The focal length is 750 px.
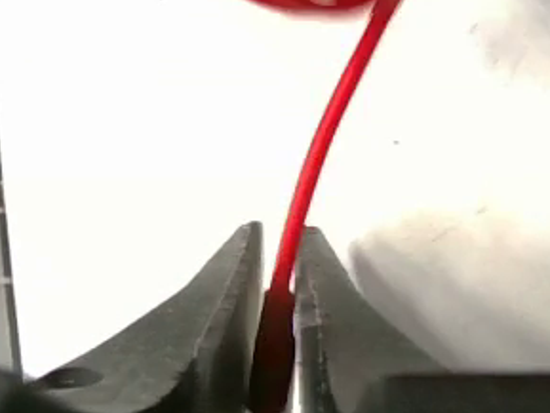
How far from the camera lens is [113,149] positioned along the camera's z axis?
27.5cm

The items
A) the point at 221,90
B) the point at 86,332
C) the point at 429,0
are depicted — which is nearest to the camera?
the point at 429,0

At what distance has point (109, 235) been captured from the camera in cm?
27.0

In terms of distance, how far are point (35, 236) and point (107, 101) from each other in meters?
0.088

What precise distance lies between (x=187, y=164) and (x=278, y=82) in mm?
49

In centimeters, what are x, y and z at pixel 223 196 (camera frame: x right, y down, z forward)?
(-1.4, -0.3, 20.6)

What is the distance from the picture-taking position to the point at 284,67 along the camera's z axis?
0.614ft

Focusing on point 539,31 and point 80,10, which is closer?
point 539,31

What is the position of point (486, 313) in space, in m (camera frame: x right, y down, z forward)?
(0.036, 0.018, 0.128)

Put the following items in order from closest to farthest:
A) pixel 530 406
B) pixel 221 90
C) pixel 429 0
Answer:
pixel 530 406 < pixel 429 0 < pixel 221 90

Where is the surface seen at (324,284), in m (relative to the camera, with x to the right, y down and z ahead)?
(0.007, 0.011, 0.111)

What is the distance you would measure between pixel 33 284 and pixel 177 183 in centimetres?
13.7

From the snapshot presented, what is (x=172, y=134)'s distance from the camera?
23.6 centimetres

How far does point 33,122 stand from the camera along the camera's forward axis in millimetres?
365

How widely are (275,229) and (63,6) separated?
21.4 centimetres

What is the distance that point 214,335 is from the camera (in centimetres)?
9.7

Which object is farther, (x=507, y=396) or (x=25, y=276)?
(x=25, y=276)

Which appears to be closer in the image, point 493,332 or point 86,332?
point 493,332

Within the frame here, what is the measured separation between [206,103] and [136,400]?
0.160m

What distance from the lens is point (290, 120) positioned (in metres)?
0.183

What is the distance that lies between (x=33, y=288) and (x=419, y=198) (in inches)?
9.31

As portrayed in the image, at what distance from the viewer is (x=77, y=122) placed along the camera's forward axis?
1.025 feet

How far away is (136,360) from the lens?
0.083 meters
